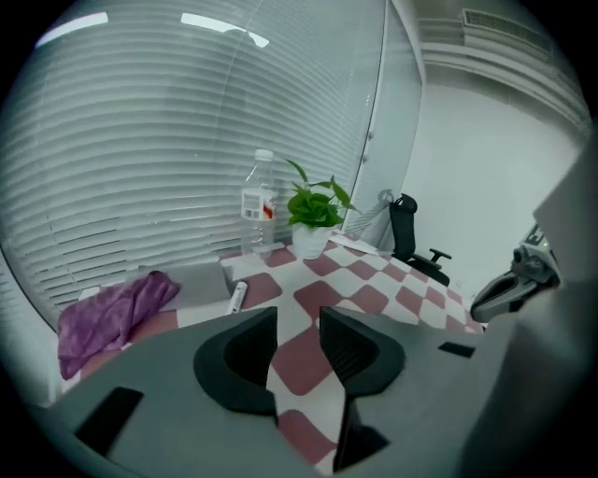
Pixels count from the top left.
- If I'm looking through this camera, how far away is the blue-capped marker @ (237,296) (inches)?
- Roughly 7.9 in
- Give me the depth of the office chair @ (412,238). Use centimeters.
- Roughly 125.3 cm
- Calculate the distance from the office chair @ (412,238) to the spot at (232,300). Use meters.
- Roughly 1.671 m
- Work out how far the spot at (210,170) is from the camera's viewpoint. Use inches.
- Roughly 9.4 in
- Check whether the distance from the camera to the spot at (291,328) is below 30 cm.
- Yes
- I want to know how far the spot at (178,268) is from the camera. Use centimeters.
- Roughly 22.5 cm
